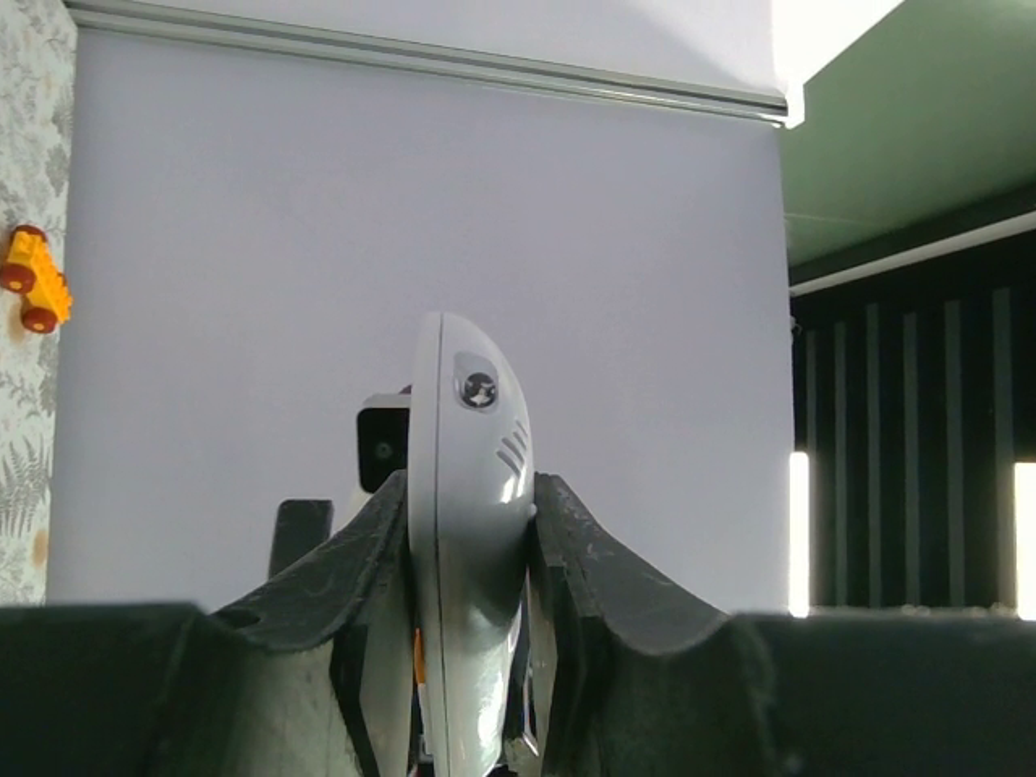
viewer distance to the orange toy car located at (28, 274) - 62.2 cm.
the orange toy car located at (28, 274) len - 9.9 cm.
